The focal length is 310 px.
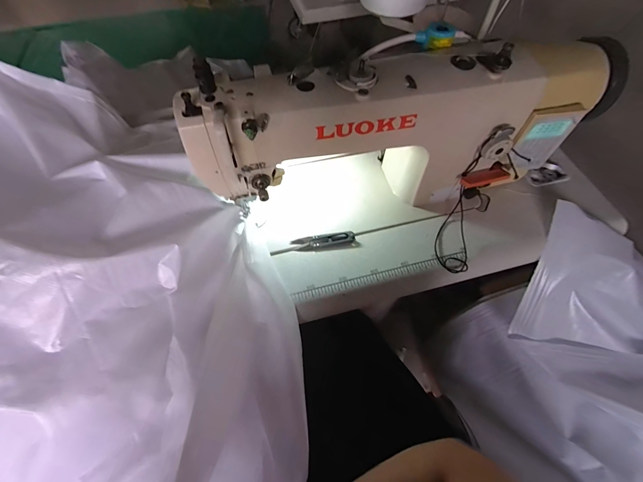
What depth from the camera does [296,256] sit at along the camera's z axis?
19.34 inches

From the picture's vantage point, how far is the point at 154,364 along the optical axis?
406mm

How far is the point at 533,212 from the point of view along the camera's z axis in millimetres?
527

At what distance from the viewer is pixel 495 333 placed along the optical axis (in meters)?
0.629

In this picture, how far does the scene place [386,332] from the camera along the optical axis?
124.5 cm

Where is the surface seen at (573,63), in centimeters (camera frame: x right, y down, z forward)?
(33.6, -23.7, 41.3)

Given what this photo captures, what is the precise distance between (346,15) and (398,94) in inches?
31.52

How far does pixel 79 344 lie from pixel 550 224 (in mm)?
703

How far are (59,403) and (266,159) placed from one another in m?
0.367

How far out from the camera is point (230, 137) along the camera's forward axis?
1.133 ft

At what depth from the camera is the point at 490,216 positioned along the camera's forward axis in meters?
0.533

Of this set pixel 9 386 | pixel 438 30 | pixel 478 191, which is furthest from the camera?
pixel 478 191

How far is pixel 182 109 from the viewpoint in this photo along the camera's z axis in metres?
0.332

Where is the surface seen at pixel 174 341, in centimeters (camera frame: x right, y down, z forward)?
(-19.7, 13.5, 41.5)

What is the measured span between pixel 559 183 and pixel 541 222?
12.0 centimetres

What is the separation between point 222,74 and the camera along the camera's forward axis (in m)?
0.378

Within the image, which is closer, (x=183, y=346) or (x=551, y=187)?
(x=183, y=346)

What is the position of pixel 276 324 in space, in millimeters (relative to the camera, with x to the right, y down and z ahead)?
(-63, 116, 430)

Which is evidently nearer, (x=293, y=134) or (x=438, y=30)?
(x=293, y=134)

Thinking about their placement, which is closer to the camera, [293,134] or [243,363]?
[293,134]

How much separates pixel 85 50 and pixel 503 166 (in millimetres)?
1301

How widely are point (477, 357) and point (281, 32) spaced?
219.6cm

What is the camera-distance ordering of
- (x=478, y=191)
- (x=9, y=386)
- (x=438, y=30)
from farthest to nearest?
(x=478, y=191) → (x=438, y=30) → (x=9, y=386)
